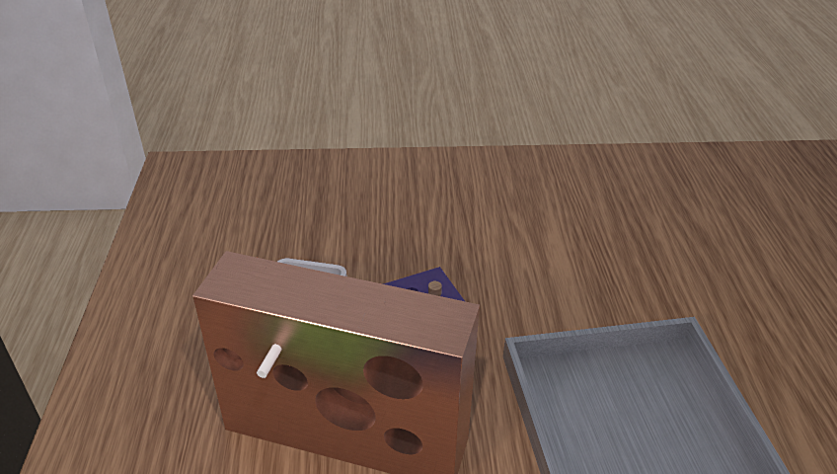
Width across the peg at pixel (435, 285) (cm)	1.4
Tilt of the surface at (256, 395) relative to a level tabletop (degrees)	90
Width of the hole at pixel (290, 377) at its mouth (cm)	3.0
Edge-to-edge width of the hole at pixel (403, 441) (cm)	3.3
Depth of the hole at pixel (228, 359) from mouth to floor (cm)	1.2
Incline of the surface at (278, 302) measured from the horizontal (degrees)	0
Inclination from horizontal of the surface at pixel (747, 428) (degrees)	89
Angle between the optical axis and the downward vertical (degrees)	50
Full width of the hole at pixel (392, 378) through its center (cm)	4.7
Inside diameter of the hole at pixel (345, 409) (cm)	5.2
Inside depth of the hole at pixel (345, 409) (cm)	2.8
